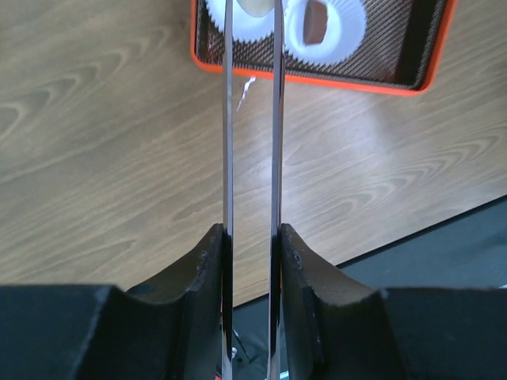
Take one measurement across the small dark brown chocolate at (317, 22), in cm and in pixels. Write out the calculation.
Actual span ≈ 2.0 cm
Edge pixels: (304, 21), (326, 24)
Span in the image = √((326 - 304)² + (24 - 21)²) = 22 px
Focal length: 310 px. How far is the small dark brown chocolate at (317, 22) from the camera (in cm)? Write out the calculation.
Depth = focal length × actual span / span in the image = 310 × 2.0 / 22 = 28.2 cm
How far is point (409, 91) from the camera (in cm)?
25.3
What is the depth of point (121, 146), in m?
0.31
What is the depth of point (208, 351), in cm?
8.3
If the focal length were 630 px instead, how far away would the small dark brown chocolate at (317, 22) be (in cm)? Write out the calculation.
Depth = focal length × actual span / span in the image = 630 × 2.0 / 22 = 57.3 cm
